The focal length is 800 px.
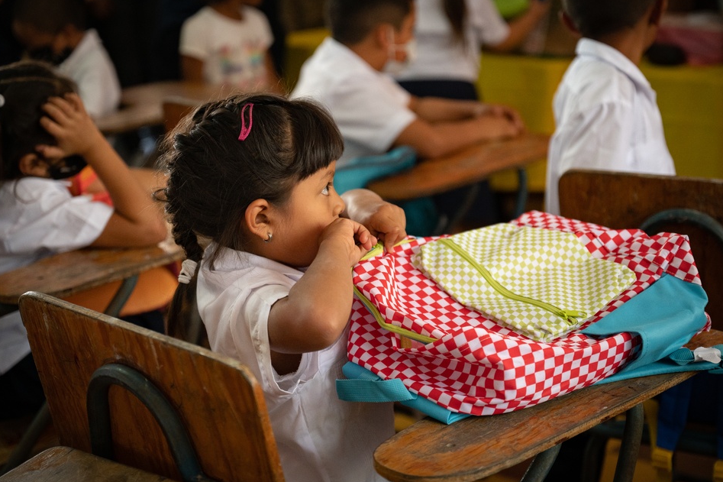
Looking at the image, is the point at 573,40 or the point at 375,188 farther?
the point at 573,40

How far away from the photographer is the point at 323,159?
126cm

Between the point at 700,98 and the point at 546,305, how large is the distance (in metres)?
2.64

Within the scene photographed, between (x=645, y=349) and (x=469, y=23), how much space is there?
2804 millimetres

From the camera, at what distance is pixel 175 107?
2704 millimetres

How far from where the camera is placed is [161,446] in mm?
1076

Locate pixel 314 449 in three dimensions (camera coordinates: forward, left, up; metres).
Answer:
(1.22, 0.07, -0.32)

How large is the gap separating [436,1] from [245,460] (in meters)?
2.89

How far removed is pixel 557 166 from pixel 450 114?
997 mm

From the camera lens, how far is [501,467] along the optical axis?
94cm

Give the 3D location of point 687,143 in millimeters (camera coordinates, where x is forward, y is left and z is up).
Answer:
(3526, -1427, 424)

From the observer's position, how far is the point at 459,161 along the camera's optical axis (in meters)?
2.52

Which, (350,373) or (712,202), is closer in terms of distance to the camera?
(350,373)

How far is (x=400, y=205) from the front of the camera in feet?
8.06

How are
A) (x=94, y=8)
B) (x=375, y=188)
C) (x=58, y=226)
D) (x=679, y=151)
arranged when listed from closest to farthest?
1. (x=58, y=226)
2. (x=375, y=188)
3. (x=679, y=151)
4. (x=94, y=8)

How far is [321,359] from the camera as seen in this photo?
1.22 m

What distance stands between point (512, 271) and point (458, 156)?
1381mm

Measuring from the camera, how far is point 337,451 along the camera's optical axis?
1.23 m

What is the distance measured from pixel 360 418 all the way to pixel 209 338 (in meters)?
0.27

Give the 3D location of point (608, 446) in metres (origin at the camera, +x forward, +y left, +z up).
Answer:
(2.05, -0.63, -0.52)

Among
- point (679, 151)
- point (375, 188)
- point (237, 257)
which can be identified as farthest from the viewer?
point (679, 151)

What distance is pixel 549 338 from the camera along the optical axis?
1112 millimetres

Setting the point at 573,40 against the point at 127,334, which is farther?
the point at 573,40
